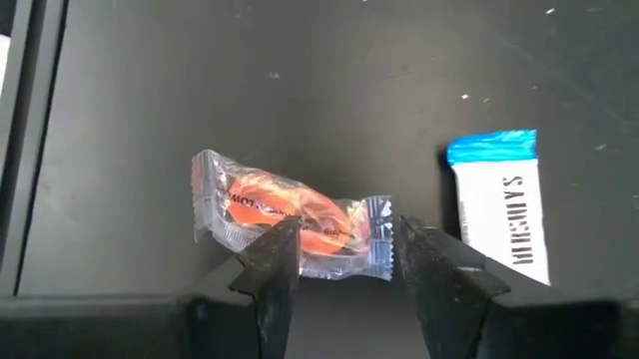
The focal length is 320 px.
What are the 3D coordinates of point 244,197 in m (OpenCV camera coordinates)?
(-0.025, 0.007, 0.111)

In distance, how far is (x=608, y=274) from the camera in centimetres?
12.0

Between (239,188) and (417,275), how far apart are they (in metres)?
0.063

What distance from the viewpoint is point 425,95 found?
126 millimetres

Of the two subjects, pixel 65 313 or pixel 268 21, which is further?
pixel 268 21

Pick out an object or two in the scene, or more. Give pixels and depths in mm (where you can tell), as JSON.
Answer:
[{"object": "blue-white bar", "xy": [504, 203], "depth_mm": 112}, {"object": "clear-wrapped orange candy", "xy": [291, 209]}]

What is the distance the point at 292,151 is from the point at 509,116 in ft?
0.281

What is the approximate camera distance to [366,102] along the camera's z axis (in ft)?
0.417

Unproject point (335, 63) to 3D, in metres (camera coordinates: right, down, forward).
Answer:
(0.007, -0.045, 0.128)

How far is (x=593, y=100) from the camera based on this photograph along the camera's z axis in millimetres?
125

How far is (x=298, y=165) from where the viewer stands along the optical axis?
4.97 inches

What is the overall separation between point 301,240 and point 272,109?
0.176 ft

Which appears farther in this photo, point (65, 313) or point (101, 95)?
point (101, 95)

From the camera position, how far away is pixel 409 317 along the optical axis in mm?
122

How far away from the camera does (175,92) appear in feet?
0.426

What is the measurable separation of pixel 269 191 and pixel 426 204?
0.060 m

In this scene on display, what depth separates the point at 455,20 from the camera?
0.128 m
